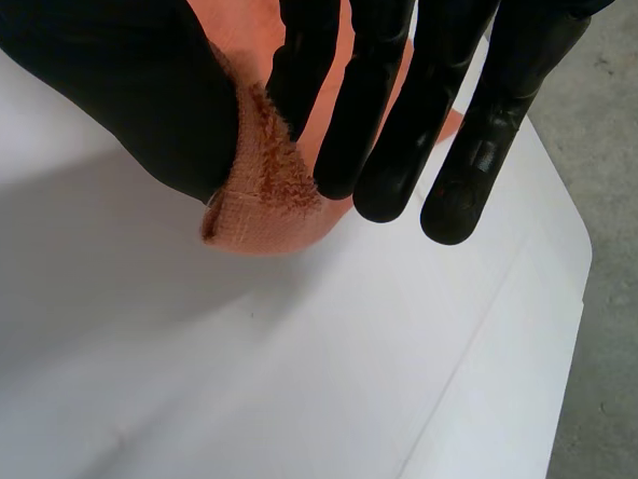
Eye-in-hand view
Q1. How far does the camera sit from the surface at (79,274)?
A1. Somewhere near 0.162 meters.

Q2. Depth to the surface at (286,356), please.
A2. The camera is 0.213 meters from the surface at (286,356).

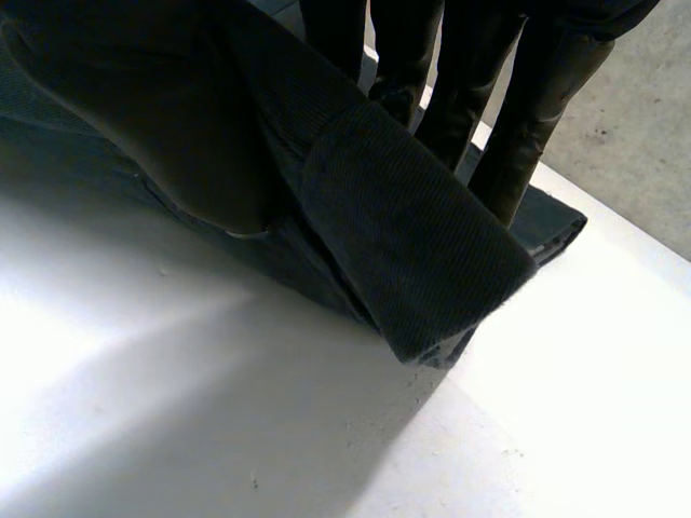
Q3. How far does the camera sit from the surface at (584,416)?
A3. Somewhere near 0.218 meters.

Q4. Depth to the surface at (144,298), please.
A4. The camera is 0.157 meters from the surface at (144,298).

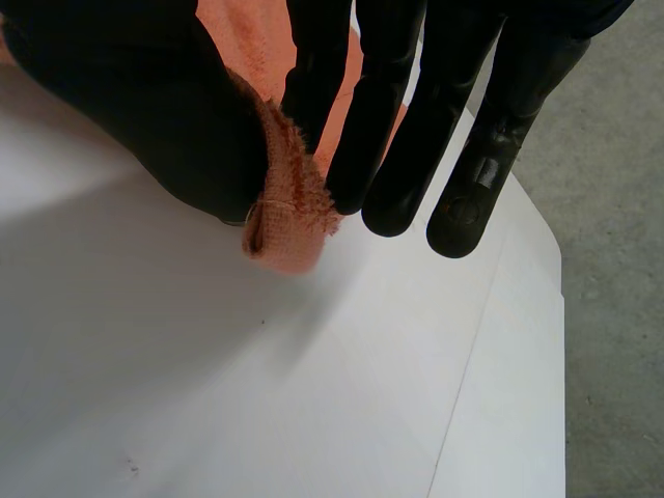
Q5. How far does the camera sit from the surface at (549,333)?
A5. Somewhere near 0.423 meters.

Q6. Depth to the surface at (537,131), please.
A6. The camera is 0.610 meters from the surface at (537,131).

